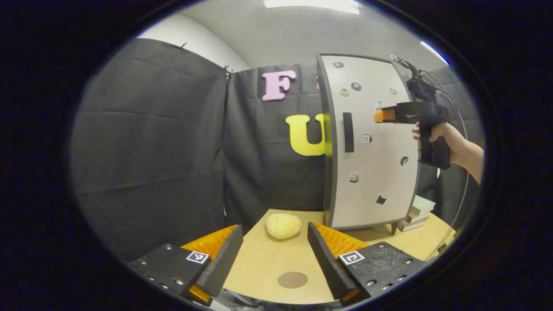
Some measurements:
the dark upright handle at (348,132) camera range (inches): 19.5
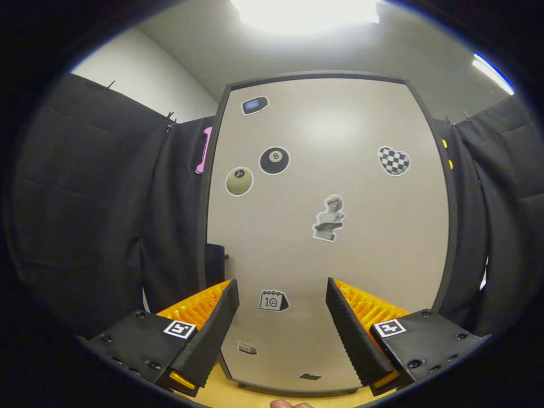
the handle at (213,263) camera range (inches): 8.7
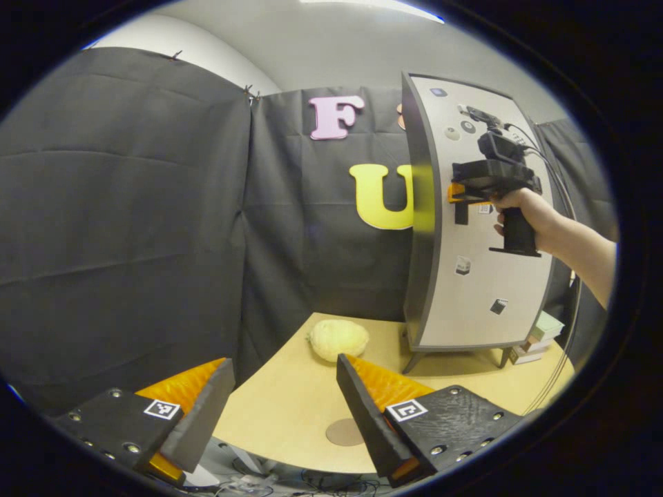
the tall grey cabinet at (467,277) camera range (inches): 20.4
